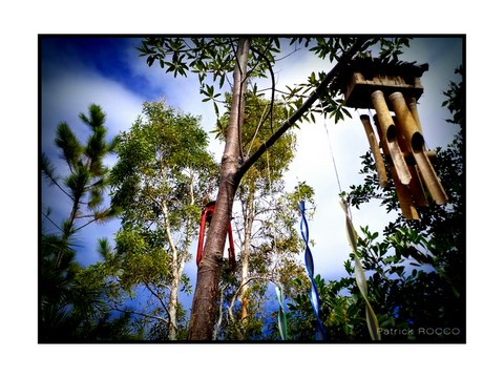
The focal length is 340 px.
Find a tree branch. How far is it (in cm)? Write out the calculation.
Location: (303, 106)
Opposite edges: (236, 182), (365, 38)
Apparent span = sqrt((365 - 236)**2 + (182 - 38)**2) = 193 px
Real span ~ 85.0 cm
Depth = focal length * real span / apparent span = 340 * 85.0 / 193 = 149.7 cm
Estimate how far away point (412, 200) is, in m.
1.382
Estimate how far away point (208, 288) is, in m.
1.394
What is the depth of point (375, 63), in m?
1.452
